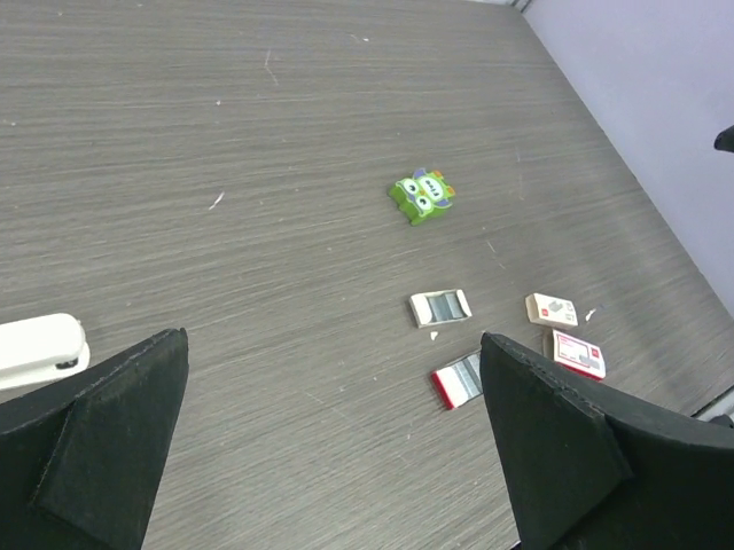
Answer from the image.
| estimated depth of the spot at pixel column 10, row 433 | 6.6 cm |
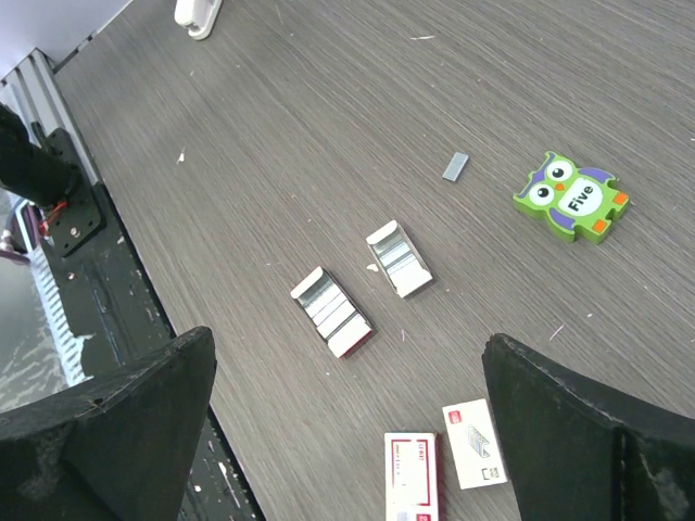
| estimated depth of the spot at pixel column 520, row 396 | 9.4 cm |
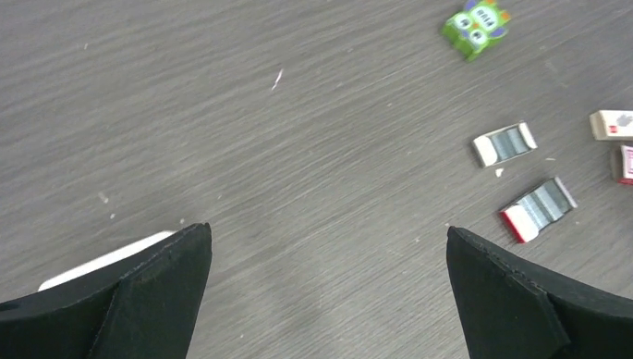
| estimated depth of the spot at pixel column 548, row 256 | 38.0 cm |
